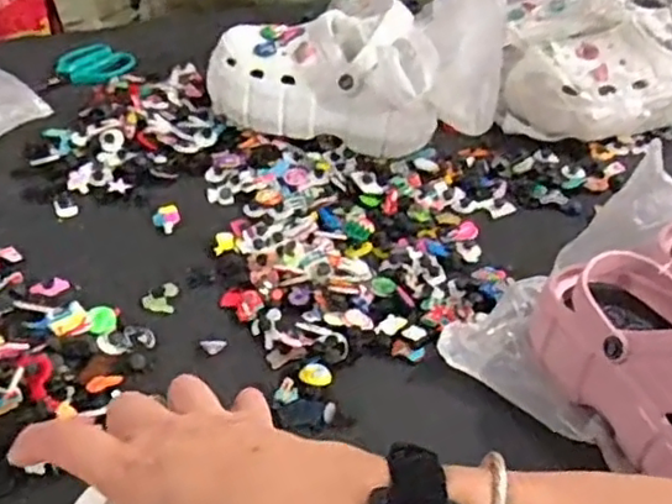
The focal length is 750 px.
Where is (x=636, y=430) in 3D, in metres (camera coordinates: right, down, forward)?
(0.206, 0.122, 0.496)

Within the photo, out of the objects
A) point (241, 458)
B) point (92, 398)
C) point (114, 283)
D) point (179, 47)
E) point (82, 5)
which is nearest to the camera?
point (241, 458)

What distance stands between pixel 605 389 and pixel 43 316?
430 mm

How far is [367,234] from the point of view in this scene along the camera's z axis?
0.697m

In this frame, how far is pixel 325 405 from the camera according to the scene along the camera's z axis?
0.537 metres

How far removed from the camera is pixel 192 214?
72.0 centimetres

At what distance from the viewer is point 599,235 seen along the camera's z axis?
0.643 metres

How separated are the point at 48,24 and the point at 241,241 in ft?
1.823

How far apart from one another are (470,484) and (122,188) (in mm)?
553

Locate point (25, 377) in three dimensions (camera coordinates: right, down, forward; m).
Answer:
(-0.220, 0.090, 0.539)

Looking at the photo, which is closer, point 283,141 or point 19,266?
point 19,266

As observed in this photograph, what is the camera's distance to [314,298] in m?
0.625

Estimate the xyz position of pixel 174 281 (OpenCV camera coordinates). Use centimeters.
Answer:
(-13.9, 2.6, 65.6)

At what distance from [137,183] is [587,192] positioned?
0.455 meters

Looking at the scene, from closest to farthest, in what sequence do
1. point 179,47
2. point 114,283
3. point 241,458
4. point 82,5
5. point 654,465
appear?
1. point 241,458
2. point 654,465
3. point 114,283
4. point 179,47
5. point 82,5

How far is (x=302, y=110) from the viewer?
0.776 metres

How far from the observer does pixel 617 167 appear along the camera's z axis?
798 millimetres

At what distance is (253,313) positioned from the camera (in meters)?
0.613

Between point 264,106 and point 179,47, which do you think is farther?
point 179,47

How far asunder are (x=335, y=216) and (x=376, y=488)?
45.8 centimetres

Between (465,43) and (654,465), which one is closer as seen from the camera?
(654,465)

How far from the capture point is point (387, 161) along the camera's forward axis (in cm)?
78.4

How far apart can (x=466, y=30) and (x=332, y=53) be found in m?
0.133
